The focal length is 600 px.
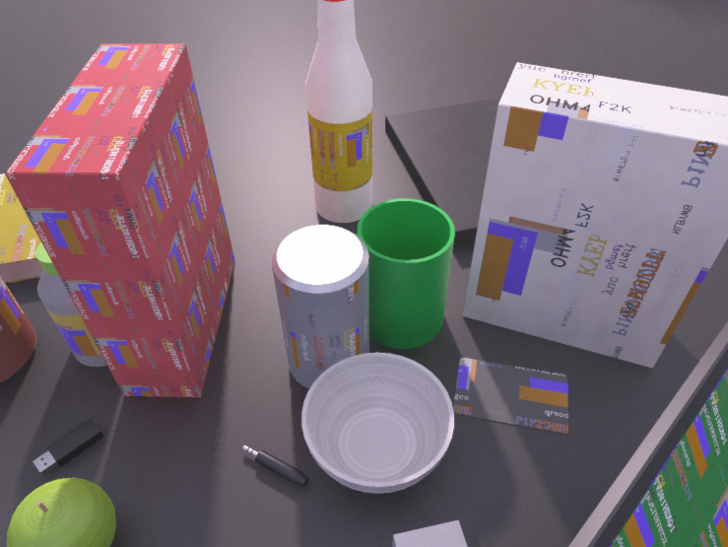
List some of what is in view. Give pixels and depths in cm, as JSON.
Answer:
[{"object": "card", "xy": [512, 395], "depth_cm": 46.5}, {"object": "plug", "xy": [278, 466], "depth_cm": 41.7}, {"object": "mug", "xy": [407, 283], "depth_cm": 44.2}, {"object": "bottle", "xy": [340, 110], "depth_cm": 52.2}]

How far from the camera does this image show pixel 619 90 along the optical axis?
15.27 inches

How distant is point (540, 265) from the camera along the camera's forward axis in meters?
0.453

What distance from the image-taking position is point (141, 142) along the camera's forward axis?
1.136 ft

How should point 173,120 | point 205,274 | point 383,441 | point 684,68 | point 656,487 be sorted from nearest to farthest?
point 656,487 < point 173,120 < point 383,441 < point 205,274 < point 684,68

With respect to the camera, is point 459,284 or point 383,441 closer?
point 383,441

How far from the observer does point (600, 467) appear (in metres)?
0.424

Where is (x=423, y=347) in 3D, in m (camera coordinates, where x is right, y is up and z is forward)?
(0.050, -0.062, 0.500)

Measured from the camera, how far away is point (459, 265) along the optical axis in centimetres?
56.8

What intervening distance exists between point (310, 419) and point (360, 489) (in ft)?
0.207

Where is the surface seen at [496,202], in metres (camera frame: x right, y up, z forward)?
(0.095, 0.051, 0.428)

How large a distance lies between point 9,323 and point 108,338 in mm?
106

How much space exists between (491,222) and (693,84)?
21.69 inches

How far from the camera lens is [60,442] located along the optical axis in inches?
16.96

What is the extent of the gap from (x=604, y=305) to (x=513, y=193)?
0.389 feet

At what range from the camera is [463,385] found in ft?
1.549

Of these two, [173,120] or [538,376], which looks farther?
[538,376]

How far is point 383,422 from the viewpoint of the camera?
0.446m
